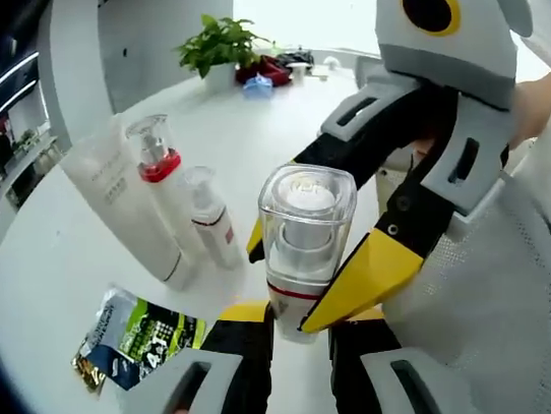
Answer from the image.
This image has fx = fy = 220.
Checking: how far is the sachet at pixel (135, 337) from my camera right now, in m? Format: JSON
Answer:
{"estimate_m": 0.165}
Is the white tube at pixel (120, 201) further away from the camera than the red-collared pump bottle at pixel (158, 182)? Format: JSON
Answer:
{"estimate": false}
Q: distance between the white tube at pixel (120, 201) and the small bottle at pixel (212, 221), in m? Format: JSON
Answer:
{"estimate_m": 0.079}
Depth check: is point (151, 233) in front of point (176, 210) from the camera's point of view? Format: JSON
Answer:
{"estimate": true}
